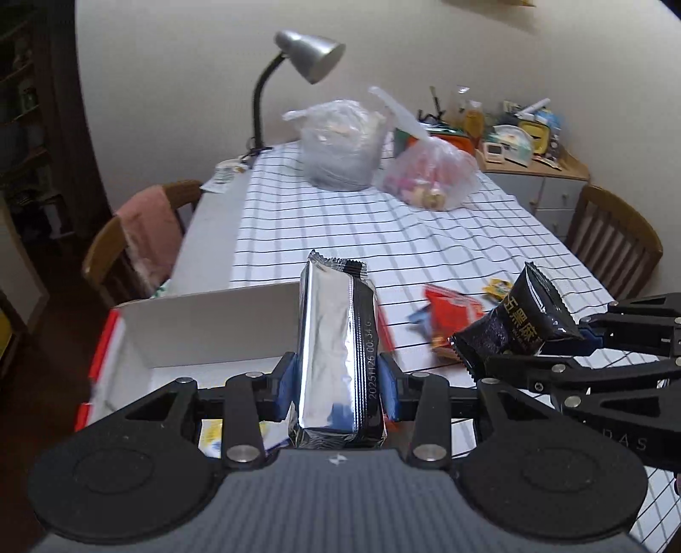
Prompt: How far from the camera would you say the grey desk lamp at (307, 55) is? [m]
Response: I'd estimate 0.616 m.

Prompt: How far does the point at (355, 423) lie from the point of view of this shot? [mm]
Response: It's roughly 123 mm from the lens.

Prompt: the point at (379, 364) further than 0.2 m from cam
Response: No

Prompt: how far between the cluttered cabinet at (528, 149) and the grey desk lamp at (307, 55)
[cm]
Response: Approximately 77.5 cm.

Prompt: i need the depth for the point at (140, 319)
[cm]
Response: 30.0 cm or so.

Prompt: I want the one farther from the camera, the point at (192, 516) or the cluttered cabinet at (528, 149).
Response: The cluttered cabinet at (528, 149), I'd say.

